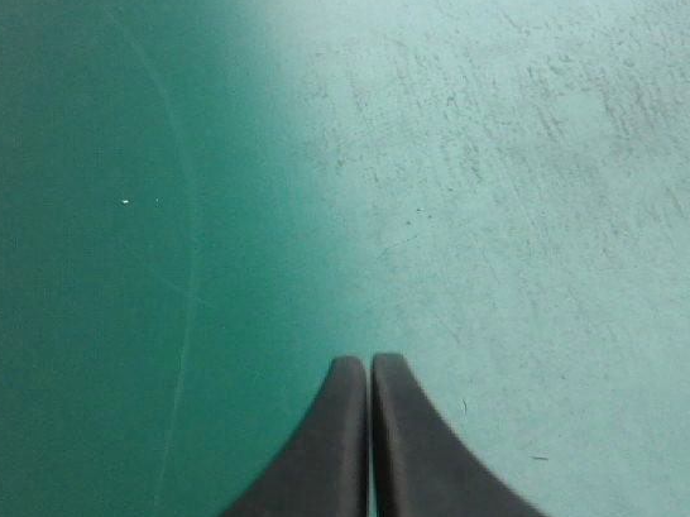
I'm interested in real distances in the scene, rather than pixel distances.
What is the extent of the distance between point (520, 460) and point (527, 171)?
0.214 metres

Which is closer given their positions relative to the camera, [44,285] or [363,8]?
[44,285]

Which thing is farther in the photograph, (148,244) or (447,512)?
(148,244)

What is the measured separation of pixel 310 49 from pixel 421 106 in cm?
12.9

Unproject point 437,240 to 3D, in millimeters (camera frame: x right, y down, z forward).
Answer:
(68, -13, 455)

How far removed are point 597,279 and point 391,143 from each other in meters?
0.191

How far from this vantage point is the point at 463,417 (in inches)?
15.40

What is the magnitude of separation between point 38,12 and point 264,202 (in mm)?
375

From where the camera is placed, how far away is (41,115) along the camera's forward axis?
1.918ft

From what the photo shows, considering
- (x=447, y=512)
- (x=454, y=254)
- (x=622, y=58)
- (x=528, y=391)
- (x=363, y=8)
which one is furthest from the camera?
(x=363, y=8)

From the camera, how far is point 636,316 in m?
0.404

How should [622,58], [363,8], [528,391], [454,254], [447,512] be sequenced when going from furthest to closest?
1. [363,8]
2. [622,58]
3. [454,254]
4. [528,391]
5. [447,512]

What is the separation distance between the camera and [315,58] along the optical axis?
0.568 meters

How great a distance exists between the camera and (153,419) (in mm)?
423

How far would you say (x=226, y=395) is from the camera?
0.423m

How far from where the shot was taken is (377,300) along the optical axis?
1.440ft

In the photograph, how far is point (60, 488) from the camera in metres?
0.411

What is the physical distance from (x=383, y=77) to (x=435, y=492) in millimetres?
506

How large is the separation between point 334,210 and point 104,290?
0.183 meters

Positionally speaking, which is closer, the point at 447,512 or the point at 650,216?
the point at 447,512

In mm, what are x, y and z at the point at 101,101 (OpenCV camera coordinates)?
(-224, -145, 582)

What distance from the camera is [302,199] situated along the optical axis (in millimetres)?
492

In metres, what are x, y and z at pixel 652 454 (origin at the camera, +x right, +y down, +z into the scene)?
(0.178, 0.113, 0.364)
